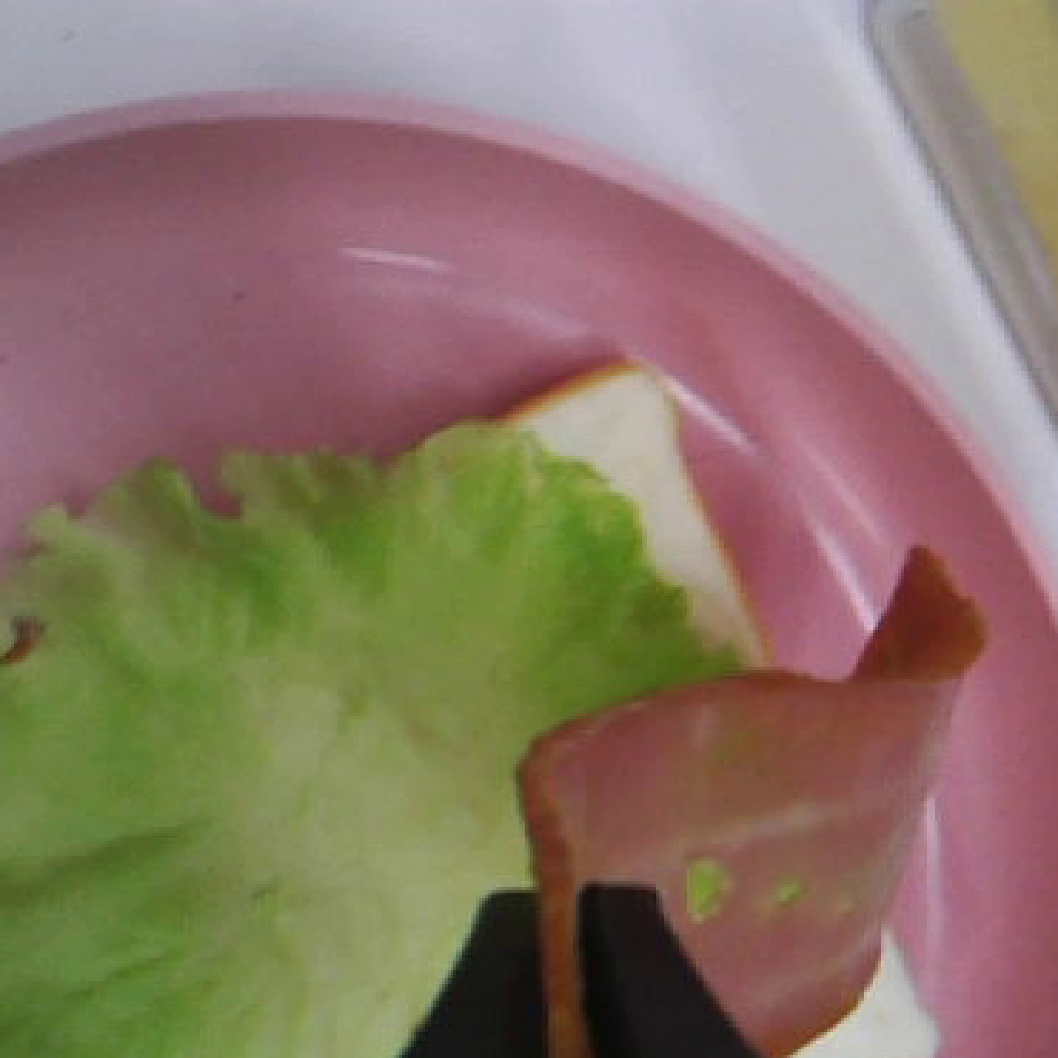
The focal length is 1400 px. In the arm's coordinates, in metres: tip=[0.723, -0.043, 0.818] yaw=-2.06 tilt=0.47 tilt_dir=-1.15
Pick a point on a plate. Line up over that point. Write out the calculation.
Plate: pixel (86, 298)
Spot straight below the gripper: (413, 877)
Offset right in the picture ≈ -0.039 m
Offset up in the picture ≈ 0.072 m
Picture right, in the arm's axes = (cos(yaw), sin(yaw)) = (cos(-2.06), sin(-2.06)) = (-0.470, -0.883)
Picture up, in the arm's axes = (-sin(yaw), cos(yaw)) = (0.883, -0.470)
Move = offset right · picture right + offset up · picture up = -0.039 · (-0.470, -0.883) + 0.072 · (0.883, -0.470) = (0.082, 0.001) m
Target = tip + move = (0.723, -0.043) + (0.082, 0.001) = (0.805, -0.042) m
Length of the move = √(0.082² + 0.001²) = 0.082 m
Lined up before moving (within 0.02 m)? 0.082 ≥ 0.02, so no
